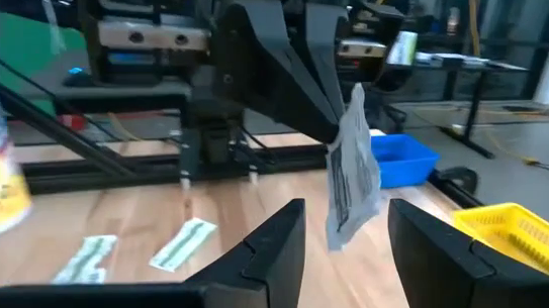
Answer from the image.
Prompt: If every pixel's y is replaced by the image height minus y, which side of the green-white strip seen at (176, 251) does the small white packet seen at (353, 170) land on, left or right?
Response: right

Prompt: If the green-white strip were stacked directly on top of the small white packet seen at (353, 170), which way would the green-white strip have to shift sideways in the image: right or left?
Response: right

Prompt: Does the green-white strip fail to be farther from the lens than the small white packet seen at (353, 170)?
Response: no

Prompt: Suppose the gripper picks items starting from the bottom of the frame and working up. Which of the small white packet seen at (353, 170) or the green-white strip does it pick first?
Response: the green-white strip

